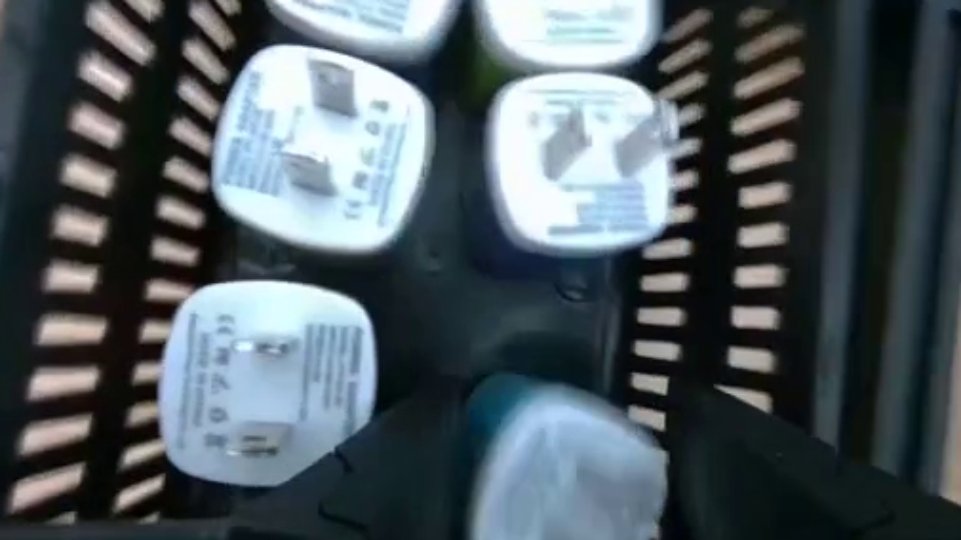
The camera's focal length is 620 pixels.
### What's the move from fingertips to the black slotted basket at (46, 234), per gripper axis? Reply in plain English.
Move 2.7 inches left, 1.4 inches up and 0.8 inches back.

